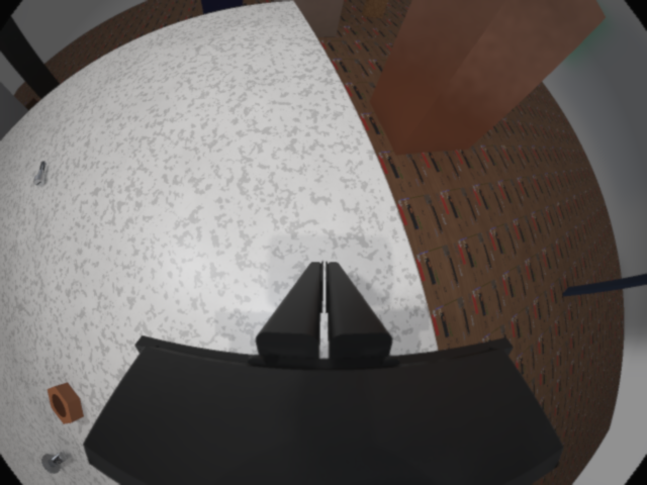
### Tell me the distance from the camera to point (x=351, y=107).
1. 288 millimetres
2. 172 millimetres
3. 103 millimetres
2

### Tell me how far into the scene point (x=444, y=176) sits, measured from the camera.
1. 1214 millimetres
2. 650 millimetres
1

### Can you tell how far point (x=340, y=166) is from the camera?
1. 158 millimetres
2. 584 millimetres
3. 1123 millimetres
4. 304 millimetres
1

### Which is closer to where the photo was taken from, point (x=421, y=142) or point (x=298, y=142)?
1. point (x=298, y=142)
2. point (x=421, y=142)
1

### camera to point (x=396, y=297) distance pls
1. 233 millimetres
2. 143 millimetres
2

### Please report the distance between the lens and point (x=57, y=217).
1. 54 millimetres
2. 11 millimetres
3. 119 millimetres
4. 25 millimetres
3

